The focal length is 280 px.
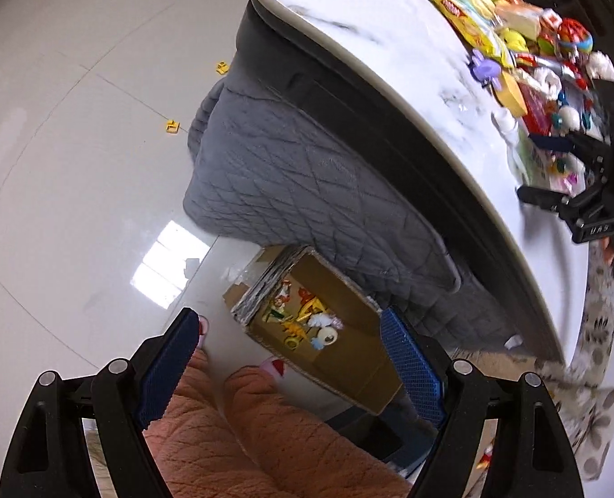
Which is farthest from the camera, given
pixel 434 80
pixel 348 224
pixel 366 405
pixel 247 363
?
pixel 247 363

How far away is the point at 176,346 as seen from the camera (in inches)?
3.31

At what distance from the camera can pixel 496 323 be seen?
37.4 cm

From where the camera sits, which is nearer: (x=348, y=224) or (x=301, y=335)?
(x=348, y=224)

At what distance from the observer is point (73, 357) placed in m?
0.580

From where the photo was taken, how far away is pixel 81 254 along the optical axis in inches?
24.25

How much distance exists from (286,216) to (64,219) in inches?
27.86

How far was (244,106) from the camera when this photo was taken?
0.243 meters

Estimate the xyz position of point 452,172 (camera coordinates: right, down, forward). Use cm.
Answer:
(10.1, -5.1, 16.6)

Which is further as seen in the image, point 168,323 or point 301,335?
point 301,335

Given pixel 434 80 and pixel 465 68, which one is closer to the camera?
pixel 434 80

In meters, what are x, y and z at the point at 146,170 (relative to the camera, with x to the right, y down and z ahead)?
(-0.482, -0.235, 0.707)

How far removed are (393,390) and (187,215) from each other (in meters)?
0.702

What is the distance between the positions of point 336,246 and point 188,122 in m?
0.654

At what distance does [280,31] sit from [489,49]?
204 millimetres

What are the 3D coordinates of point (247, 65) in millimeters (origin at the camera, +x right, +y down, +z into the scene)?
(-45, -146, 181)

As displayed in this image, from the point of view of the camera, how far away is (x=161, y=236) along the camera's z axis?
0.727m

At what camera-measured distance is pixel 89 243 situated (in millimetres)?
630

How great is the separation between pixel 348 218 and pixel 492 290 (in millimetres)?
212

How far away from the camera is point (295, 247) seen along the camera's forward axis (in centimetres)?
53.4

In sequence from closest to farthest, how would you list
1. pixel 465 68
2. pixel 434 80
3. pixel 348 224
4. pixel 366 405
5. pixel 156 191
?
pixel 434 80
pixel 465 68
pixel 348 224
pixel 366 405
pixel 156 191

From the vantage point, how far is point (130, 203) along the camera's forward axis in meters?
0.688

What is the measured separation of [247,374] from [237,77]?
2.479 ft
